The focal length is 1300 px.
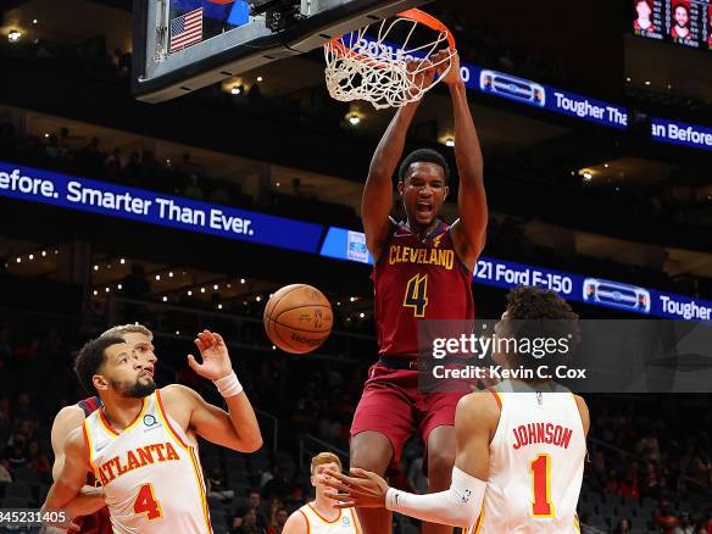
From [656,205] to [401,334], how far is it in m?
25.2

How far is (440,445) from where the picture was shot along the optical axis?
5.96 m

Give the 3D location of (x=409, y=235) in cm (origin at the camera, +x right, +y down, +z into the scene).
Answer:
(26, -15, 647)

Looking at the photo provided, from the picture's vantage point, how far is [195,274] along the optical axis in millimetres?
28643

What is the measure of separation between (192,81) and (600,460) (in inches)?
634

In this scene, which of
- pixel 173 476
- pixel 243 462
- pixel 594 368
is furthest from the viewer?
pixel 594 368

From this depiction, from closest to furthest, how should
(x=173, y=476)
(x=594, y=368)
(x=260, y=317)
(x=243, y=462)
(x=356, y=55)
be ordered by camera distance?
(x=173, y=476) → (x=356, y=55) → (x=243, y=462) → (x=260, y=317) → (x=594, y=368)

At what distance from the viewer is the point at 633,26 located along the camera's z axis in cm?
2956

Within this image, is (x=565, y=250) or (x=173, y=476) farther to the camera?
(x=565, y=250)

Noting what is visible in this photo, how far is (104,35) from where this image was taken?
2587cm

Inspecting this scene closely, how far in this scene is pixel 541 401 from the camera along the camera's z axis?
16.3 feet

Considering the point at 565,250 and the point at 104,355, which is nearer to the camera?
the point at 104,355

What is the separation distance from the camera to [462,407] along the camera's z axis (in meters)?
4.92

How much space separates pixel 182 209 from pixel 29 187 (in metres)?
2.75

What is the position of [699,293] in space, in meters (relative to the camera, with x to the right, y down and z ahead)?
(7.71, 0.59, 29.26)

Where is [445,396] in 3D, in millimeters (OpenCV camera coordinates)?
(426, 617, 6185)

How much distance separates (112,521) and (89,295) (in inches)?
715

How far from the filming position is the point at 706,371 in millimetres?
28779

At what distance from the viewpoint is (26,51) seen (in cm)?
2137

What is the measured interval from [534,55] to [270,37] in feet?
81.1

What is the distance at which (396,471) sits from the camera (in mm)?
6259

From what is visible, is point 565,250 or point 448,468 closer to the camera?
point 448,468

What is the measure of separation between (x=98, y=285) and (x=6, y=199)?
8.44m
